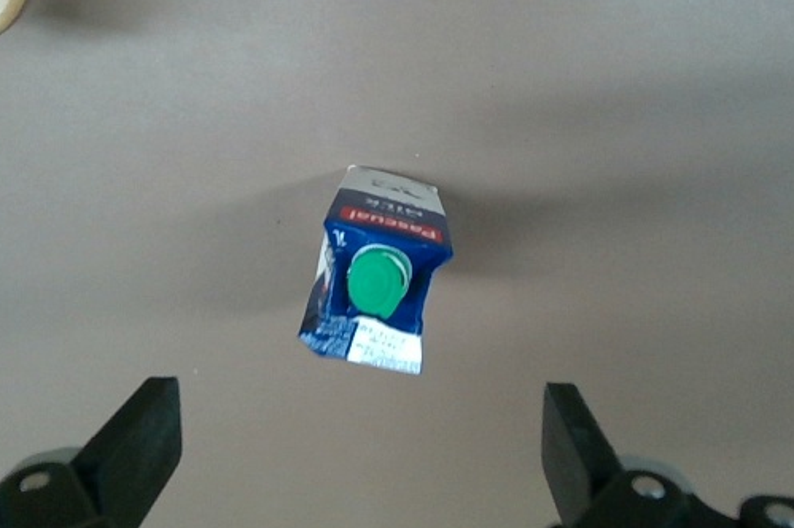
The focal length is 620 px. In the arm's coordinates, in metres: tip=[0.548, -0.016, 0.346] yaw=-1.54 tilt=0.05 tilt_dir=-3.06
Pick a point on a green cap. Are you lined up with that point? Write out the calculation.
Green cap: at (381, 267)
Spot straight below the gripper: (380, 264)
Error right in the image ≈ 0.000 m
Error up in the image ≈ -0.002 m
Image right, in the arm's axes = (cos(yaw), sin(yaw)) = (cos(-1.54), sin(-1.54)) = (0.031, -1.000)
Image up, in the arm's axes = (-sin(yaw), cos(yaw)) = (1.000, 0.031)
Move = error right × image right + error up × image up = 0.000 × (0.031, -1.000) + (-0.002) × (1.000, 0.031) = (-0.002, 0.000) m
Goal = tip + move = (0.548, -0.016) + (-0.002, 0.000) = (0.546, -0.016) m
Distance to move = √((-0.002)² + 0.000²) = 0.002 m
Lined up (within 0.02 m)? 0.002 < 0.02, so yes
